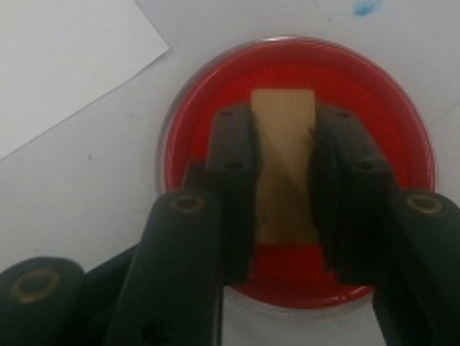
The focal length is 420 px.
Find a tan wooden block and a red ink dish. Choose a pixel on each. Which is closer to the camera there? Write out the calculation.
Tan wooden block: pixel (283, 165), depth ≈ 9.7 cm
Red ink dish: pixel (377, 103), depth ≈ 12.4 cm
Comparison: 9.7 < 12.4
Closer to the camera: tan wooden block
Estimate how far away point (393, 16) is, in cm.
14.9
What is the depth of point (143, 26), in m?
0.140
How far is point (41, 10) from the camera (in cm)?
13.9
